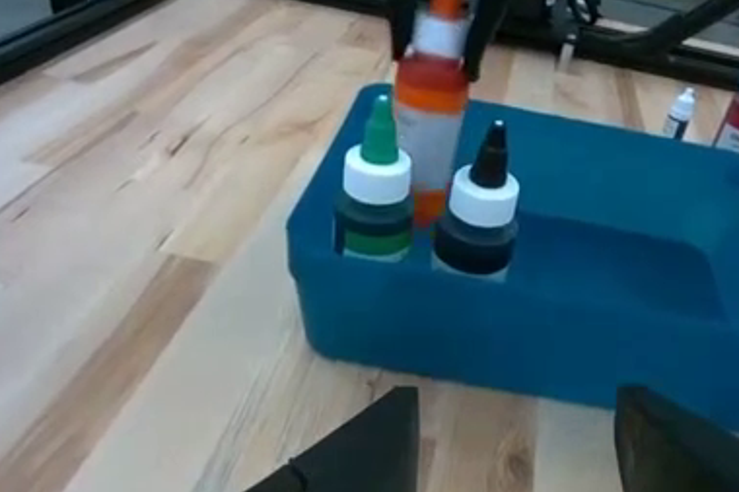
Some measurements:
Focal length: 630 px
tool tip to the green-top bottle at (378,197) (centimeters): 16.3
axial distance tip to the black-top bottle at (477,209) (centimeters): 15.1
